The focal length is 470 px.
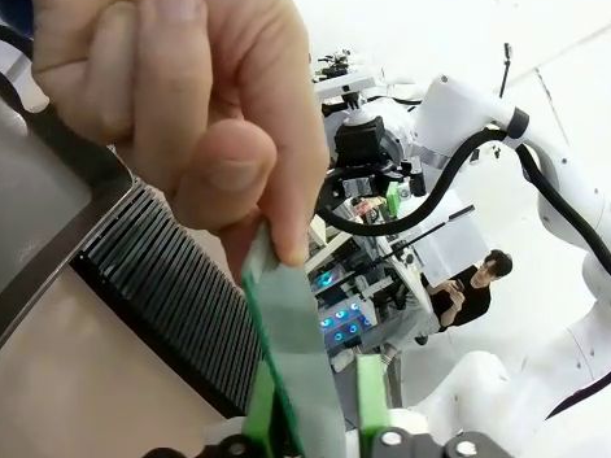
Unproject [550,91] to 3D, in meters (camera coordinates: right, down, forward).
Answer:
(2.238, -1.287, 3.794)

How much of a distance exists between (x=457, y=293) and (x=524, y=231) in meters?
1.36

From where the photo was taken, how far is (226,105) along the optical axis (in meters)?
0.14

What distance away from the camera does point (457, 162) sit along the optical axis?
608mm

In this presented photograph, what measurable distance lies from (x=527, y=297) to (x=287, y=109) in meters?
4.13

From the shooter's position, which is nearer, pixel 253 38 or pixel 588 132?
pixel 253 38

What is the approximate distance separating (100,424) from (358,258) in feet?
7.22

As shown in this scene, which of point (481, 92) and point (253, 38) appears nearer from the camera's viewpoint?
point (253, 38)

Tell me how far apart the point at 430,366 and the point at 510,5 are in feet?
10.52

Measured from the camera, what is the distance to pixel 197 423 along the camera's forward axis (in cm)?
44.2

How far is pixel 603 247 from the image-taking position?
568 millimetres

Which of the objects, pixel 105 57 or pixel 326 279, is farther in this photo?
pixel 326 279

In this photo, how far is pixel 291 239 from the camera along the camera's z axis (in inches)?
5.41

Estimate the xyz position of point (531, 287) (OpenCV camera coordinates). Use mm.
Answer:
(1973, 489, 3765)

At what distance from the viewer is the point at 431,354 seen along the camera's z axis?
3916 mm

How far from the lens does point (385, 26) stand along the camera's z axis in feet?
11.72

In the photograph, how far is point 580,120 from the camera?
12.770ft

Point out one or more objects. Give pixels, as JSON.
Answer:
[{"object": "PCB", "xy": [301, 367]}]
